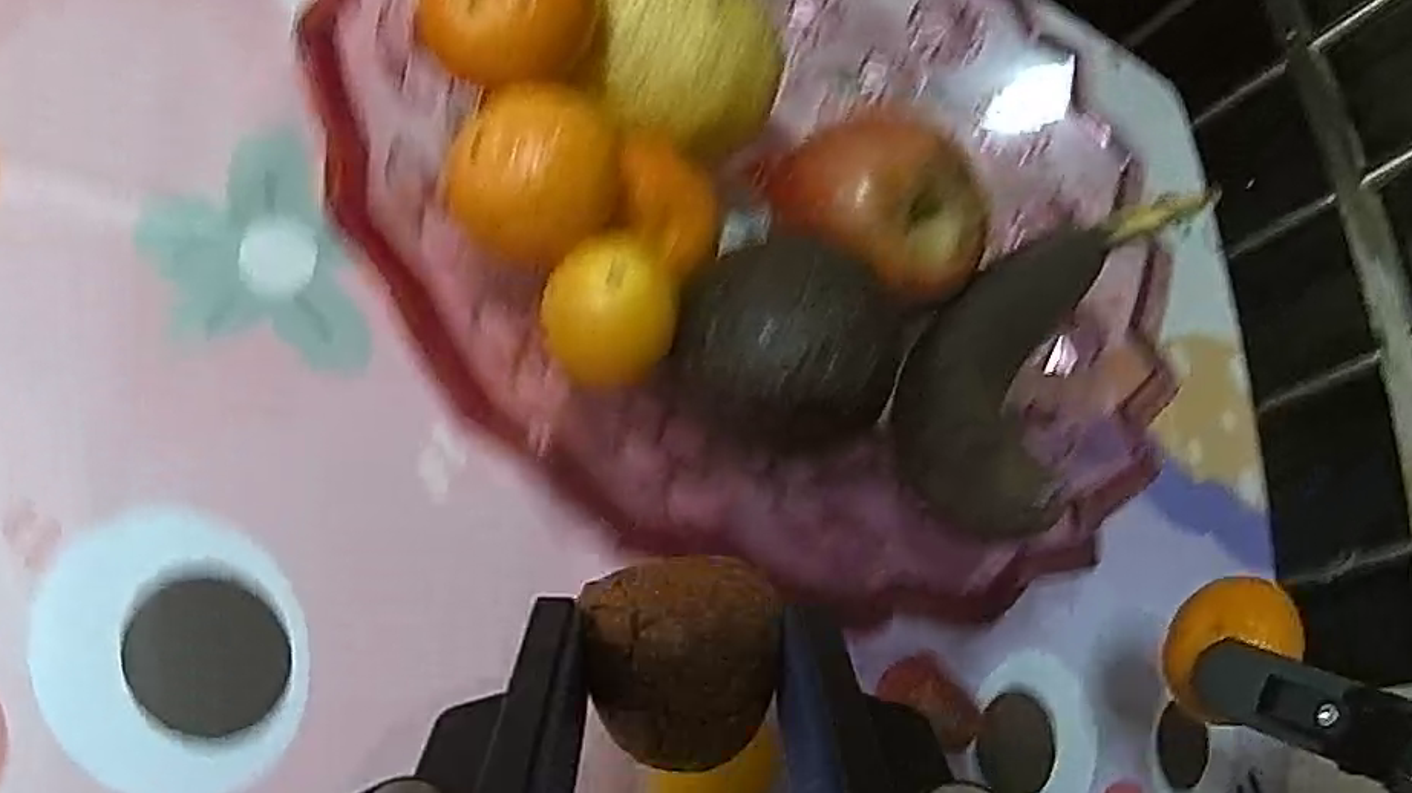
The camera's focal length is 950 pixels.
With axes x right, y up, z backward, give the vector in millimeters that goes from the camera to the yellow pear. [5, 84, -230]
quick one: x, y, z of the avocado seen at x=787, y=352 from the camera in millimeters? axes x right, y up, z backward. [26, 9, -203]
